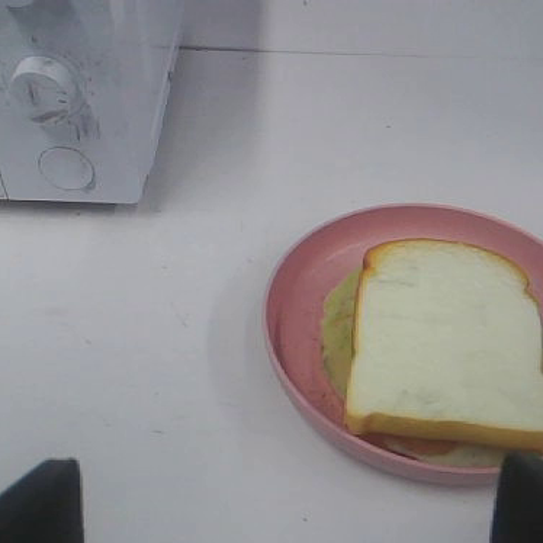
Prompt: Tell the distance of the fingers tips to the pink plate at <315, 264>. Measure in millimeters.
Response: 371 millimeters

